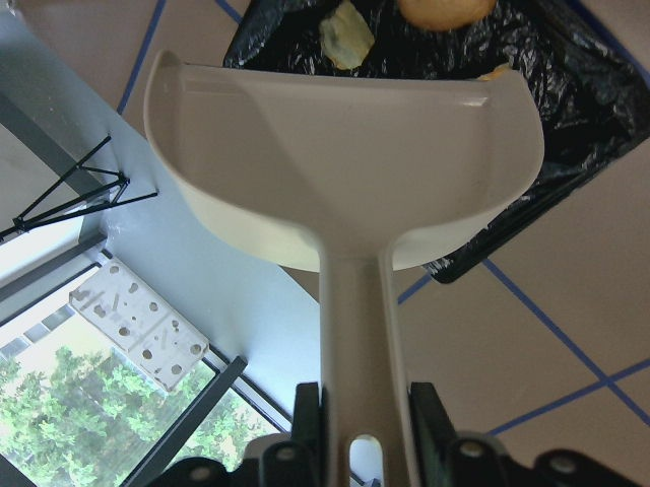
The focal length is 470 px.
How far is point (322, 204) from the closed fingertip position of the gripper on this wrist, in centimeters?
9.4

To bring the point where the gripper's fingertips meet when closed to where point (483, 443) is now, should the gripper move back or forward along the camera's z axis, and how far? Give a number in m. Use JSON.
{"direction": "back", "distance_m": 0.045}

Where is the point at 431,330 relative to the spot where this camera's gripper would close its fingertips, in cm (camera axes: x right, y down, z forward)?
(12.6, 5.7, 47.2)

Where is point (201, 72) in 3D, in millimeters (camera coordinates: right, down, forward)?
(-59, -81, 221)

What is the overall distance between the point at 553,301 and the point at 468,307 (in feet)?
0.322

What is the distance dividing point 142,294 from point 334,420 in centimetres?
241.8

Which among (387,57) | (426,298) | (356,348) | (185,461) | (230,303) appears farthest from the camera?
(230,303)

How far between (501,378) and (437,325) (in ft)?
0.358

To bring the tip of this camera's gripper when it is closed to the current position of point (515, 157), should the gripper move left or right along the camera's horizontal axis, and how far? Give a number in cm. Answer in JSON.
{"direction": "right", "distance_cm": 7.3}

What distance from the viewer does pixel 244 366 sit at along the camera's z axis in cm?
235.4

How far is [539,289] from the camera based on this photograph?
545 millimetres

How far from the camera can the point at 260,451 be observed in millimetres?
118

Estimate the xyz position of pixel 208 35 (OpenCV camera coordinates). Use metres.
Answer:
(-0.148, -0.263, 0.587)

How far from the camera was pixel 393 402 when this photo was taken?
0.142 metres

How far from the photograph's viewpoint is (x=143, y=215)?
86.31 inches

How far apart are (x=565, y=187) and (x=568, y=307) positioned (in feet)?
0.562

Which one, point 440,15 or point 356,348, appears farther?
point 440,15

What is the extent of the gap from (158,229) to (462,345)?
1.850 m

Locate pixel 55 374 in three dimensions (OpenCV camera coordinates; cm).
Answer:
(-122.5, 58.4, 211.4)

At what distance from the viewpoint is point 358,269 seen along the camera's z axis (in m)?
0.168

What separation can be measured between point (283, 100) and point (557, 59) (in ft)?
0.948

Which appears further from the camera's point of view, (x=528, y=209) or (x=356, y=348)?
(x=528, y=209)

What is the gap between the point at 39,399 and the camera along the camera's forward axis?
2.032 m

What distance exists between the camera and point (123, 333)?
2.242 m

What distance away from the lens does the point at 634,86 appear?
1.250ft

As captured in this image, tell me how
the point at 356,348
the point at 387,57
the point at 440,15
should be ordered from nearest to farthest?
the point at 356,348, the point at 440,15, the point at 387,57

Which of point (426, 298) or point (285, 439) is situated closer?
point (285, 439)
